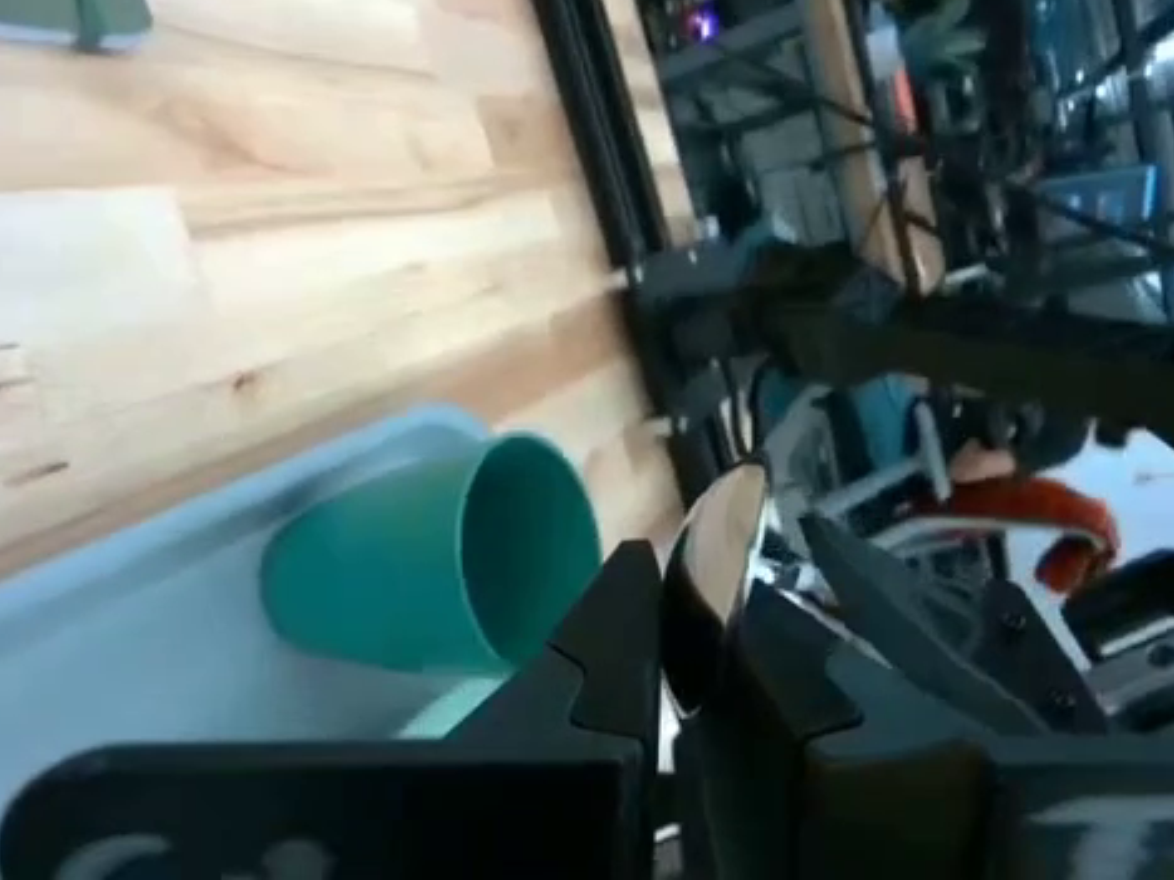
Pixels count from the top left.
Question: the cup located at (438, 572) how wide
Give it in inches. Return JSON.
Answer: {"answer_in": 3}

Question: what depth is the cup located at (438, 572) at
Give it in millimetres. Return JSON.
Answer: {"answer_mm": 241}

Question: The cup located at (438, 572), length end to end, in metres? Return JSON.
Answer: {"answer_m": 0.12}

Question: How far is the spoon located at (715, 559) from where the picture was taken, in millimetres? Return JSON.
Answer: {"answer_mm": 89}

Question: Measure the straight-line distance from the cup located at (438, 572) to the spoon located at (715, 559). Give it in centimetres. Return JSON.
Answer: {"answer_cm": 16}

